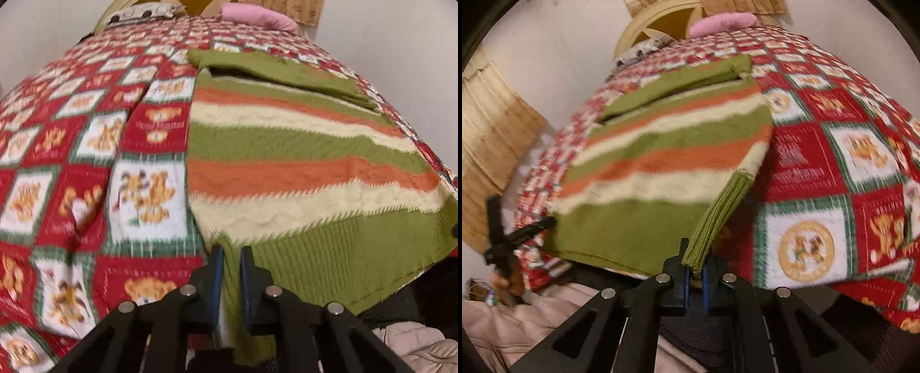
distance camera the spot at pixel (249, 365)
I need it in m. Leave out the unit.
0.088
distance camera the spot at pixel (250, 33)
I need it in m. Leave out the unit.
0.739
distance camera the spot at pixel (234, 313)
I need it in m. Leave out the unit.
0.101
